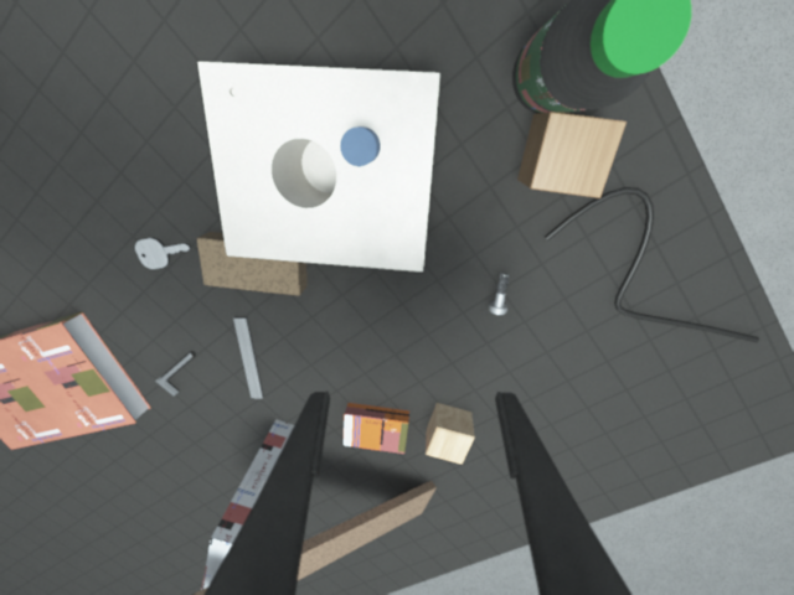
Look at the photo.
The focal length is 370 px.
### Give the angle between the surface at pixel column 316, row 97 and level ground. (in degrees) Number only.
0

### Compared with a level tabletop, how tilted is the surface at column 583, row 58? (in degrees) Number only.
64

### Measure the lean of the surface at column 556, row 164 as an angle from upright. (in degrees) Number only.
90

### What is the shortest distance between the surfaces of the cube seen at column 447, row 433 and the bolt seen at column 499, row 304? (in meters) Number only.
0.117

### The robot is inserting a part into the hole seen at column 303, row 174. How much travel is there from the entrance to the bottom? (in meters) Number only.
0.060

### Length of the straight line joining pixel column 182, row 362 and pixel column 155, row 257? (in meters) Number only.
0.113

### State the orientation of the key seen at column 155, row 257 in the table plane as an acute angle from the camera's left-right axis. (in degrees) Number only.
11

